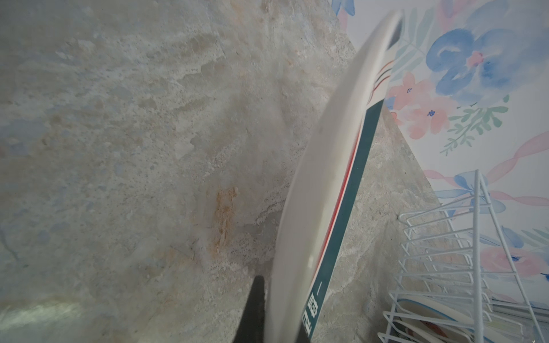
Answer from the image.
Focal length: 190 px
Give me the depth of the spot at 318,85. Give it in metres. About 0.284 metres from the camera.
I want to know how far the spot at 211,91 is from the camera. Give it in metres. I'd say 0.181 metres.
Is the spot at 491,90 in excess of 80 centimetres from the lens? No.
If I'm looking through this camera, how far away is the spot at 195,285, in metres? Estimated at 0.144 metres.
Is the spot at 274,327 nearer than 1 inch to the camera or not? No.
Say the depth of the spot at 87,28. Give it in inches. Estimated at 5.3 inches.
